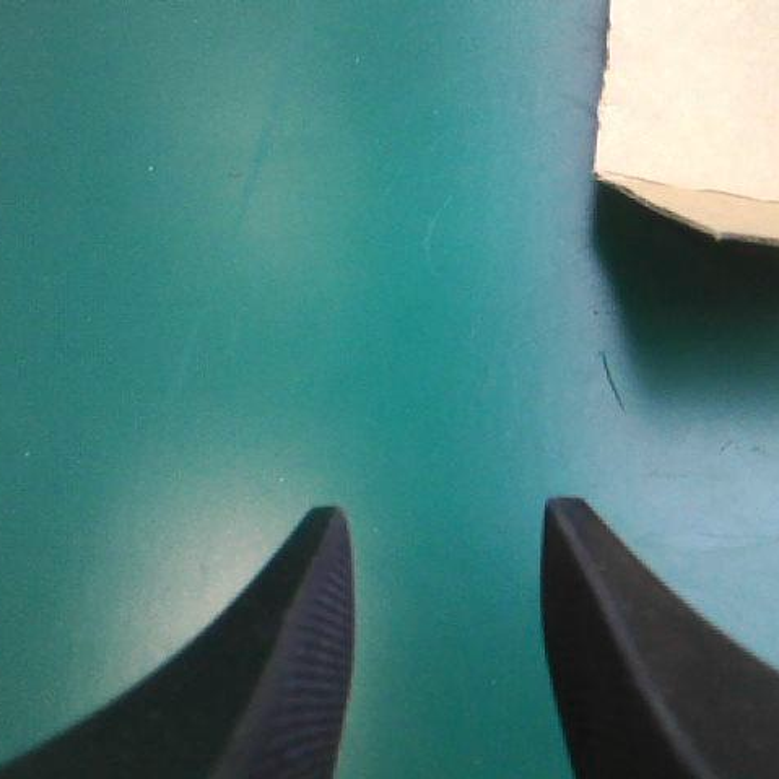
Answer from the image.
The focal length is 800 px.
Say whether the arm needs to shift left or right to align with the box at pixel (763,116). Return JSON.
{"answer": "right"}
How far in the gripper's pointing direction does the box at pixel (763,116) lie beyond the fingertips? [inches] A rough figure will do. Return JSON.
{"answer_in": 7}
